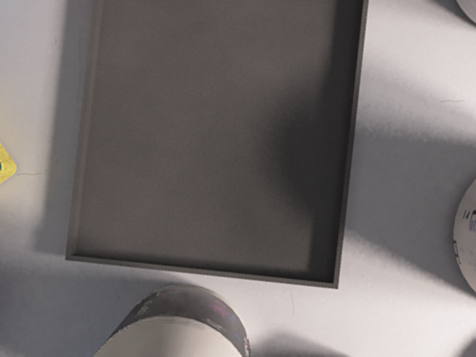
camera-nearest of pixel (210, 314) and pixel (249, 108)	Pixel (210, 314)
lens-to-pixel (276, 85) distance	42.7 centimetres
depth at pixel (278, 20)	42.7 centimetres
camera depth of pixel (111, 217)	42.6 centimetres
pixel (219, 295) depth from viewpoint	42.4 centimetres
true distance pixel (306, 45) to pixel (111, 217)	11.7 centimetres
